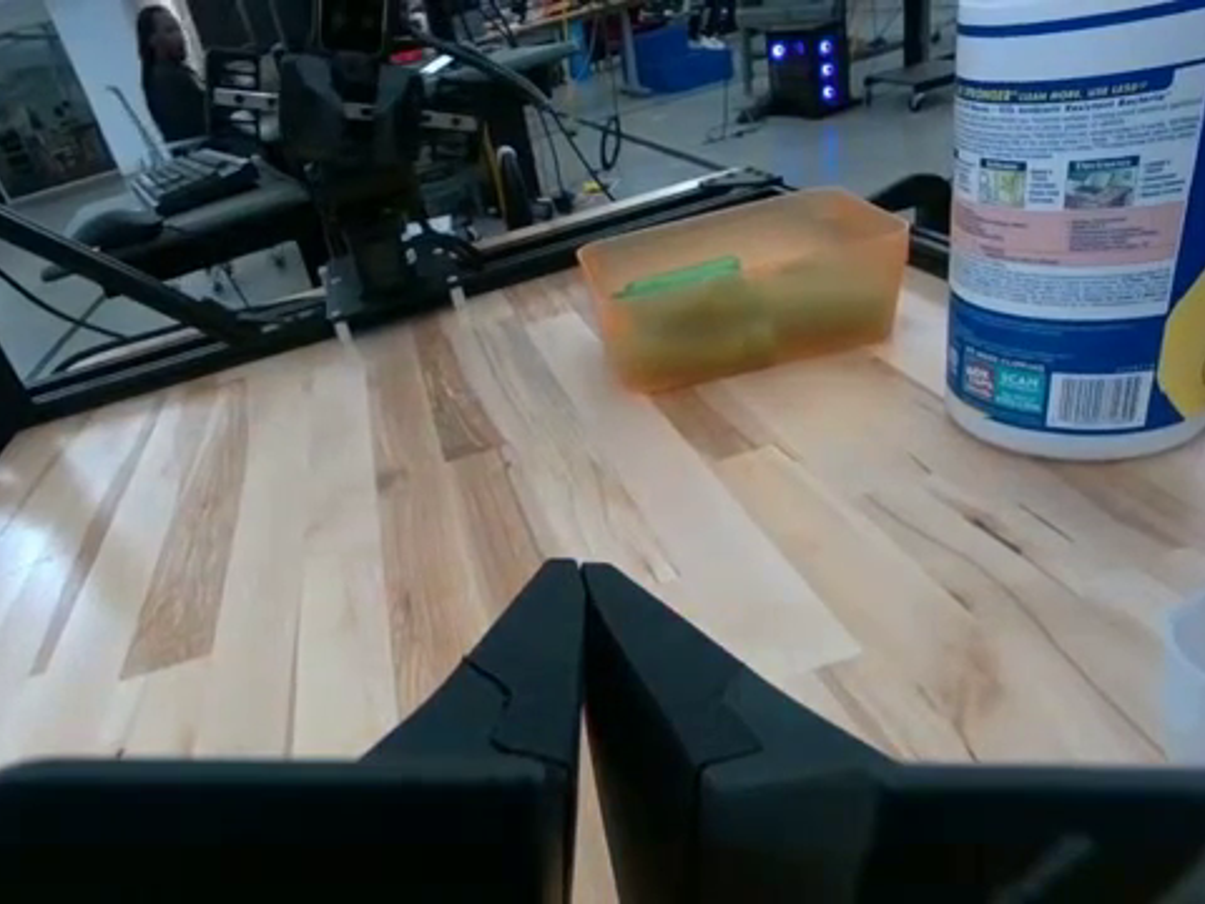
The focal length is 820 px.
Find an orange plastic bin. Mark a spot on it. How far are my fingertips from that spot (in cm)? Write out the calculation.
Where the fingertips would meet: pixel (581, 595), depth: about 10.9 cm
Orange plastic bin: pixel (749, 287), depth: about 47.3 cm
Forward = object depth - fingertip depth = 47.3 - 10.9 = 36.4 cm
Right of the fingertips: about 13.3 cm
Down from the fingertips: about -11.7 cm
Straight-line distance = sqrt(forward^2 + right^2 + down^2) = sqrt(36.4^2 + 13.3^2 + (-11.7)^2) = 40.5 cm
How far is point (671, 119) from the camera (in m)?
4.293
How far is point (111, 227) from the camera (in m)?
1.054
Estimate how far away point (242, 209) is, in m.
1.110
